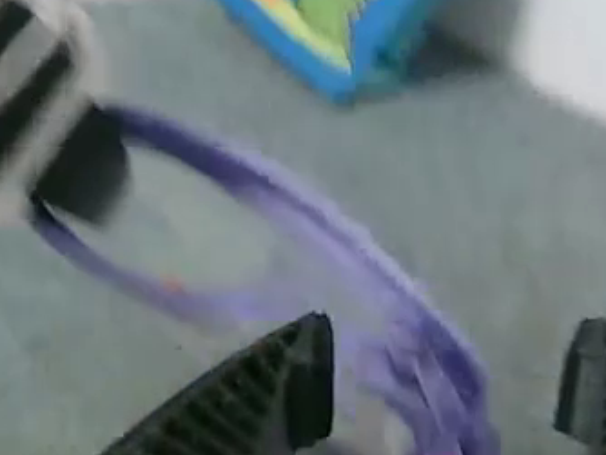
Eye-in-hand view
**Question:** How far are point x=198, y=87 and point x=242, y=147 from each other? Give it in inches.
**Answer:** 3.0

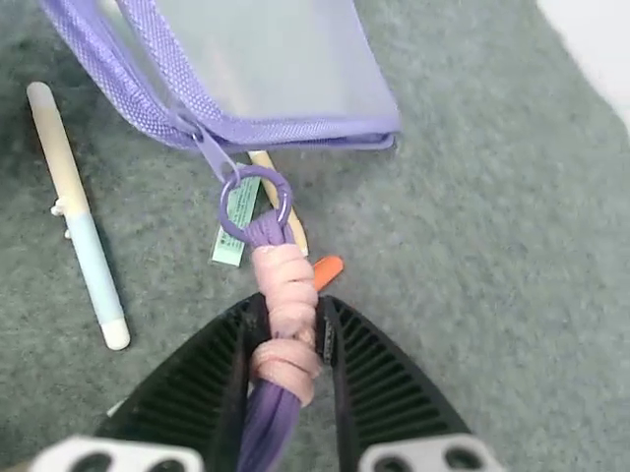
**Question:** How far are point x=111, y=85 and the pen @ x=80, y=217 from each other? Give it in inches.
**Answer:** 4.1

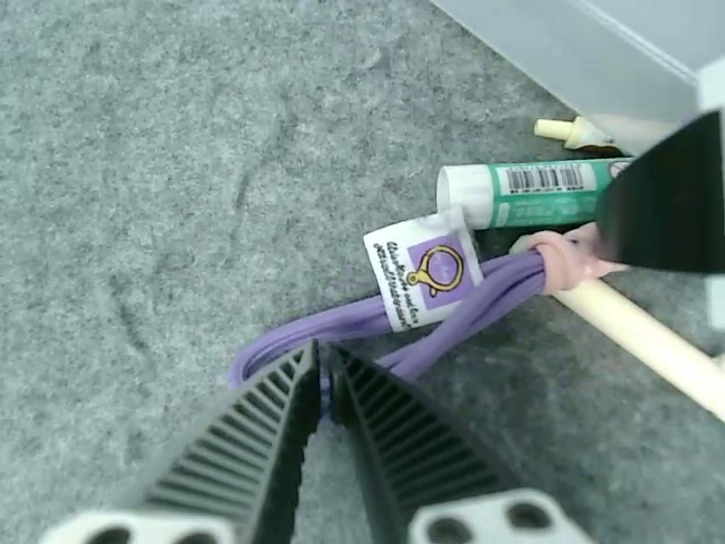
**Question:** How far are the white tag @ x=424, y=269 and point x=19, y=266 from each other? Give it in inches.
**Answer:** 5.1

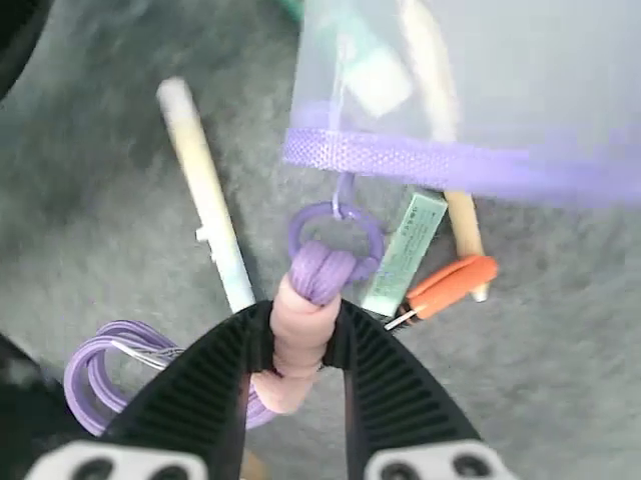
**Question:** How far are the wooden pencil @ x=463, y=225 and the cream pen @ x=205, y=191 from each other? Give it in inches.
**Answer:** 4.5

